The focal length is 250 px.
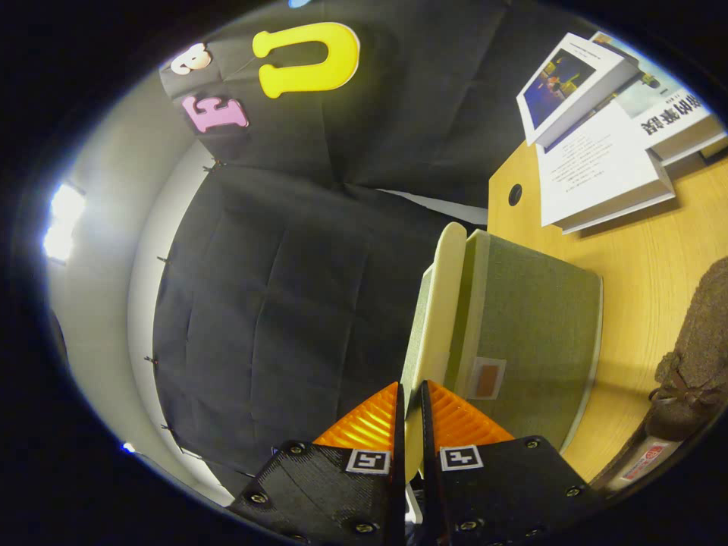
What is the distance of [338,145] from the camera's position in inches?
30.37

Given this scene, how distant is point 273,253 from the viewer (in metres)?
1.032

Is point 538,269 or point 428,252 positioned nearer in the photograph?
point 538,269

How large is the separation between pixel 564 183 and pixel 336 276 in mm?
856

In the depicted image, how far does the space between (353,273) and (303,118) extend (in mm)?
684

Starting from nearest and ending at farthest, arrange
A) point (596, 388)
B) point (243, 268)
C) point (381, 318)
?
point (596, 388)
point (381, 318)
point (243, 268)

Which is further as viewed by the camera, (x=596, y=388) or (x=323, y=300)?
(x=323, y=300)

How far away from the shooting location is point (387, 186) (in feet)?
3.144

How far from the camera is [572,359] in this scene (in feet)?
0.524

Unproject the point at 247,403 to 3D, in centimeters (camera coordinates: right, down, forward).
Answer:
(-57.8, 66.7, 91.0)

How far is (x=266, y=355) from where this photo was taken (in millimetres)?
948

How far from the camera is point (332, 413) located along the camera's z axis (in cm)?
86.0

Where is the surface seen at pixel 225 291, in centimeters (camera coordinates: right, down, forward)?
(-65.4, 8.9, 103.5)

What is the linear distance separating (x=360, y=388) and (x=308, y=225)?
78.4cm

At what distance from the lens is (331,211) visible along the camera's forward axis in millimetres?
1016

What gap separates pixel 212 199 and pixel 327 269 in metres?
0.868

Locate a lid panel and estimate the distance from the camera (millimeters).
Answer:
(441, 302), 132 millimeters

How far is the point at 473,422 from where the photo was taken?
0.075m
